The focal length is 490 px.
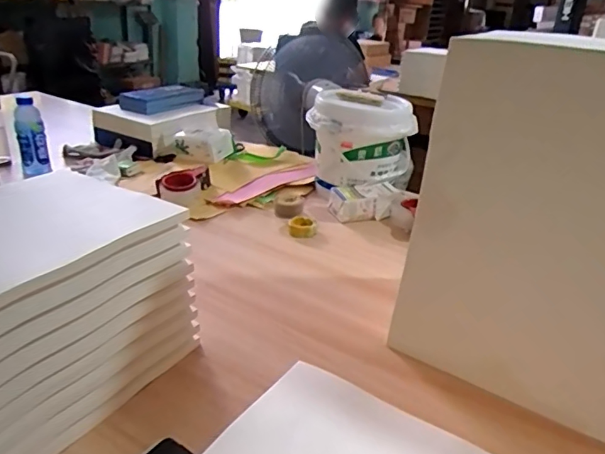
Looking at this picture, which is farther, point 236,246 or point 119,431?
point 236,246

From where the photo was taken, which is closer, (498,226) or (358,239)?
(498,226)

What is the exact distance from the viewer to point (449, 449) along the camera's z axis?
1.529ft

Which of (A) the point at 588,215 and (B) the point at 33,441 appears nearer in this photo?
(B) the point at 33,441

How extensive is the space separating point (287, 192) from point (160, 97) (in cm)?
59.6

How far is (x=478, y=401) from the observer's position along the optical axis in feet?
2.313

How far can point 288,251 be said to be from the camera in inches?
40.30

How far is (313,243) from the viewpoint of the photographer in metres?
1.064

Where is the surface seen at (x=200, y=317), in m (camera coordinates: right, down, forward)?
(-0.158, 0.142, 0.764)

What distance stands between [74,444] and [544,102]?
67.2 centimetres

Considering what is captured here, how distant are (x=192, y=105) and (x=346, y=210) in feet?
2.418

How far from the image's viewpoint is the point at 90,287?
1.835ft

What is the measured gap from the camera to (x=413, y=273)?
2.352 feet

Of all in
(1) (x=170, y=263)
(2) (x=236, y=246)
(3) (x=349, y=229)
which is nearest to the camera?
(1) (x=170, y=263)

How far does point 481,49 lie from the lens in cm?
55.1

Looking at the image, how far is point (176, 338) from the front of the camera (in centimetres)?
69.5

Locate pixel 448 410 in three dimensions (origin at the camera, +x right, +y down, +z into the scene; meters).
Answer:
(0.209, 0.262, 0.702)

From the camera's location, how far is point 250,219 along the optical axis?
114.2cm

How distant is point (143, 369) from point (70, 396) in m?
0.101

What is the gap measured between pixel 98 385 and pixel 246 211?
635mm

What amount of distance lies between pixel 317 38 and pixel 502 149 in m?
1.506

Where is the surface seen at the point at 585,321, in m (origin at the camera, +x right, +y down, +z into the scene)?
(0.370, 0.124, 0.640)

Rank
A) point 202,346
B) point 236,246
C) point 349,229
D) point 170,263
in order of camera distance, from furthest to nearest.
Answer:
point 349,229
point 236,246
point 202,346
point 170,263
